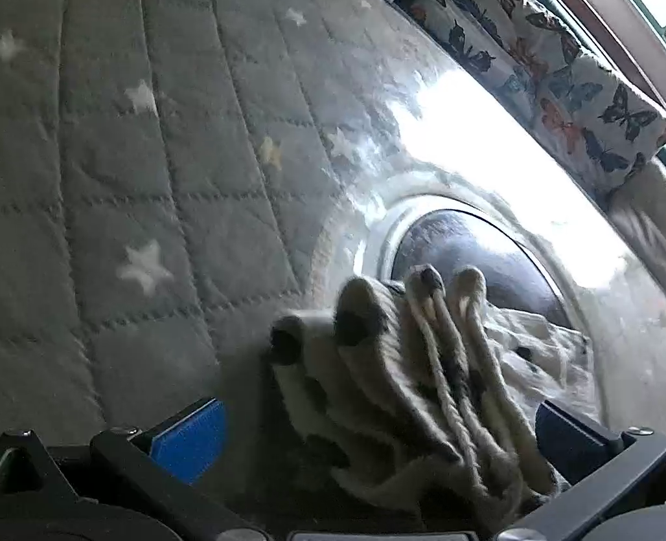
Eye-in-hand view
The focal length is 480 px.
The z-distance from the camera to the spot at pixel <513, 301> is 330 millimetres.
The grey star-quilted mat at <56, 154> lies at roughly 173 millimetres from the camera.
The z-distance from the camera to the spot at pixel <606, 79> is 1465 millimetres.
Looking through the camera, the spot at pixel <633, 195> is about 1666 millimetres away.
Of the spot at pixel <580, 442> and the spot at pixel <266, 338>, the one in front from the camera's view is the spot at pixel <580, 442>.
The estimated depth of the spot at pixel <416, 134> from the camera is 352 millimetres.
